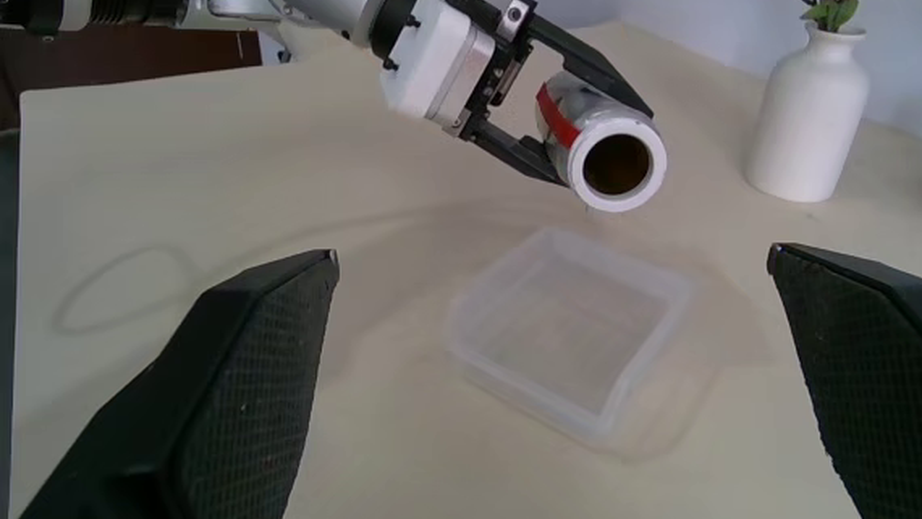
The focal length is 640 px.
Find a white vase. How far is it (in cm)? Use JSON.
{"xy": [817, 91], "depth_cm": 51.5}
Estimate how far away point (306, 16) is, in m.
0.325
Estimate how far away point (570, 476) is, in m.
0.302
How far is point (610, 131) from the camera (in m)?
0.279
